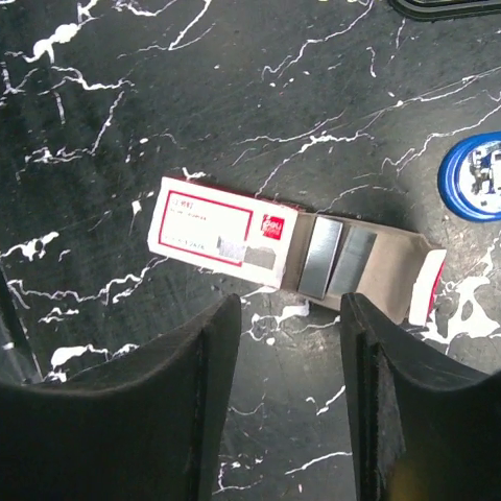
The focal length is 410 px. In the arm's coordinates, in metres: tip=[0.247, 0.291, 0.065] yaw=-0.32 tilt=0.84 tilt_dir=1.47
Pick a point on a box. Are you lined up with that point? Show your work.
Box: at (278, 245)
Where the gripper would land if lowered vertically: (312, 285)
Error right in the picture ≈ -0.015 m
Error up in the picture ≈ 0.018 m
Picture right, in the arm's axes = (cos(yaw), sin(yaw)) = (cos(-0.32), sin(-0.32)) = (0.949, -0.315)
Picture up, in the arm's axes = (-sin(yaw), cos(yaw)) = (0.315, 0.949)
Move = error right × picture right + error up × picture up = -0.015 × (0.949, -0.315) + 0.018 × (0.315, 0.949) = (-0.009, 0.022) m
Goal = tip + move = (0.247, 0.291) + (-0.009, 0.022) = (0.238, 0.313) m
Distance to move = √((-0.009)² + 0.022²) = 0.024 m
Lined up (within 0.02 m)? 0.024 ≥ 0.02, so no
